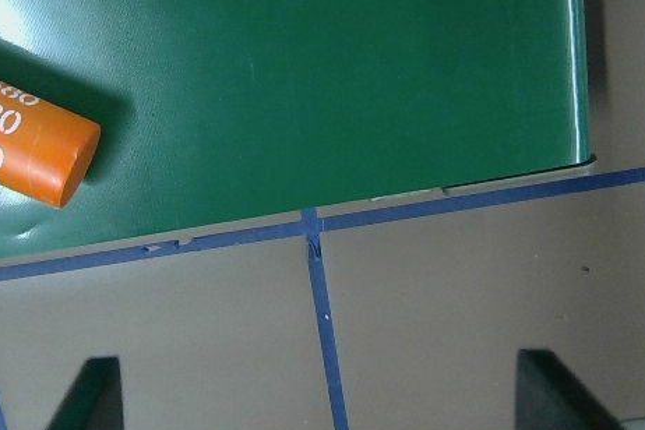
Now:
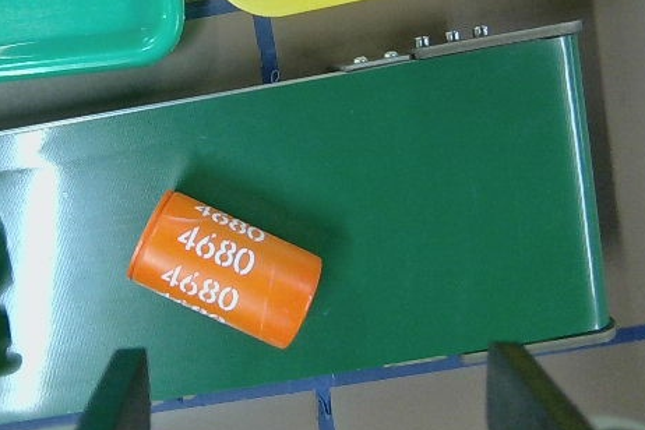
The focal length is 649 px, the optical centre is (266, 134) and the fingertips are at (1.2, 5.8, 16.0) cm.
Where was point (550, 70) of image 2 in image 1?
out of view
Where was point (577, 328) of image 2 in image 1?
[558, 161]
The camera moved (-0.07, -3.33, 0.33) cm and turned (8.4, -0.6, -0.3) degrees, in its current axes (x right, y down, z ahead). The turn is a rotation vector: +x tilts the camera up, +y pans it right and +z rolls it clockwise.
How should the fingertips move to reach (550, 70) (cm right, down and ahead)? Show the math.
Same point in image 1: out of view, so can't triangulate
Depth ≈ 30.5 cm
Right of the camera = (x - centre x) * depth / focal length = (550 - 266) * 30.5 / 649 = 13.3 cm
Down from the camera = (y - centre y) * depth / focal length = (70 - 134) * 30.5 / 649 = -3.0 cm
From the fingertips = (right, down, depth) - fingertips = (13.3, -3.0, 30.5) - (1.2, 5.8, 16.0) = (12.1, -8.8, 14.5) cm
Between the fingers? no
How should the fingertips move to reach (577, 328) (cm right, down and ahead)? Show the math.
Same point in image 1: (558, 161)
Lens distortion: small
With the camera's turn undone = (558, 161) rotated by (-8.4, 0.6, 0.3) degrees = (571, 260)
Parallax in y = 260 - 328 = -68 px
Pixels from centre = 260 - 134 = 126 px
Depth = (focal length * move down - pixels from centre * move ahead) / parallax = (649 * (-3.33) - 126 * 0.33) / (-68) = (-2161.17 - 41.58) / (-68) = -2202.75 / (-68) = 32.4 cm
Right of the camera = (x - centre x) * depth / focal length = (577 - 266) * 32.4 / 649 = 15.5 cm
Down from the camera = (y - centre y) * depth / focal length = (328 - 134) * 32.4 / 649 = 9.7 cm
From the fingertips = (right, down, depth) - fingertips = (15.5, 9.7, 32.4) - (1.2, 5.8, 16.0) = (14.3, 3.9, 16.4) cm
Between the fingers? no
